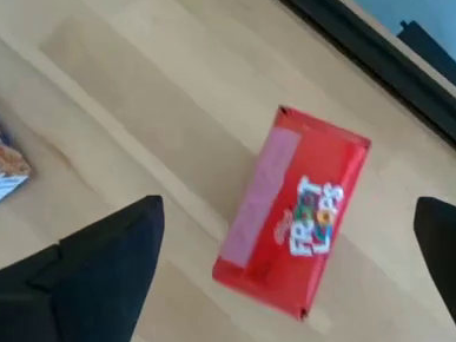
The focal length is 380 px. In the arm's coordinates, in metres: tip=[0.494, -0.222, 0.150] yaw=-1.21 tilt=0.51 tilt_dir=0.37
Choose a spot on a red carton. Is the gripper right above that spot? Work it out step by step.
Red carton: at (271, 263)
Going straight down, the gripper lands at: (285, 212)
Error right in the picture ≈ -0.005 m
Error up in the picture ≈ -0.018 m
Picture right, in the arm's axes = (cos(yaw), sin(yaw)) = (cos(-1.21), sin(-1.21)) = (0.353, -0.936)
Picture up, in the arm's axes = (-sin(yaw), cos(yaw)) = (0.936, 0.353)
Move = error right × picture right + error up × picture up = -0.005 × (0.353, -0.936) + (-0.018) × (0.936, 0.353) = (-0.019, -0.002) m
Goal = tip + move = (0.494, -0.222) + (-0.019, -0.002) = (0.475, -0.224) m
Length of the move = √((-0.019)² + (-0.002)²) = 0.019 m
Lined up (within 0.02 m)? 0.019 < 0.02, so yes
